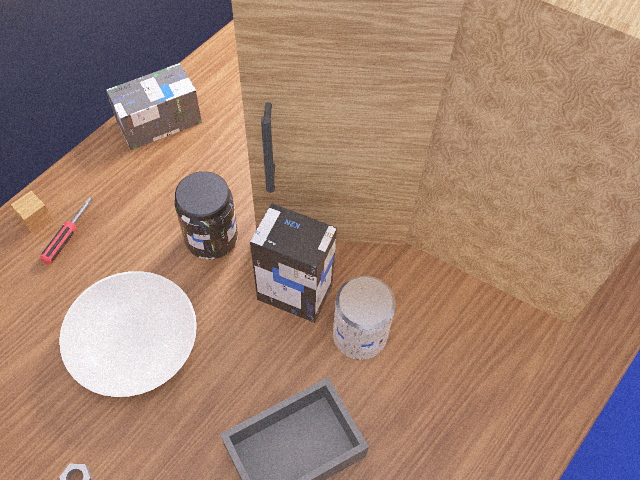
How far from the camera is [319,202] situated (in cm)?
97.1

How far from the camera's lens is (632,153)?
70.9 centimetres

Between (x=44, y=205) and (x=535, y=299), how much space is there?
2.320 ft

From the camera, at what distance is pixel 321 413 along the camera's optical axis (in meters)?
0.93

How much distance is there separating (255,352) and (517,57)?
51.0 cm

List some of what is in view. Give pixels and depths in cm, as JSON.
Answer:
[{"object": "jar", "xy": [206, 215], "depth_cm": 94.2}, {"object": "block", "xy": [31, 211], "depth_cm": 103.5}]

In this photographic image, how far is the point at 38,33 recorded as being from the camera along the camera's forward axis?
4.070 ft

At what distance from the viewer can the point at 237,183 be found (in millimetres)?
1110

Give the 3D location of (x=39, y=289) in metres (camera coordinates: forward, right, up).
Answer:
(1.013, -0.392, -0.069)

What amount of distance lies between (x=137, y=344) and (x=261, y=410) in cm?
19.1

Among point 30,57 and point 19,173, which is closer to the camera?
point 30,57

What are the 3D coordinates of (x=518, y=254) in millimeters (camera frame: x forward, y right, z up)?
(939, 257, -19)

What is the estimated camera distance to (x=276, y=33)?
0.71m

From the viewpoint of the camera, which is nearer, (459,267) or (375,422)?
(375,422)

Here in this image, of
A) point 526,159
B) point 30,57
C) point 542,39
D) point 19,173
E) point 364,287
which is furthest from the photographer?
point 19,173

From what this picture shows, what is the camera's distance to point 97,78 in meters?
1.42

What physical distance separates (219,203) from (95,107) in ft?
2.13

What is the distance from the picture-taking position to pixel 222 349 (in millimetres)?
974
